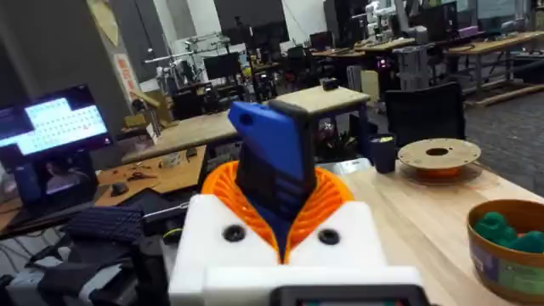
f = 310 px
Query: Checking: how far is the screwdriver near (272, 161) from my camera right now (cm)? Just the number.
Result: 16.7
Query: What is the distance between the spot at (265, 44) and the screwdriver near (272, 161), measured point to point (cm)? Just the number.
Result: 631.1
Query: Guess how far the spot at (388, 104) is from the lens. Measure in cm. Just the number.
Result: 198.3
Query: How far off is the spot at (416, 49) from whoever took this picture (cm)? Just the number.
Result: 387.2
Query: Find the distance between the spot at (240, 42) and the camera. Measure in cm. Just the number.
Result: 609.5
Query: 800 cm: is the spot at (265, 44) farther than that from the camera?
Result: no
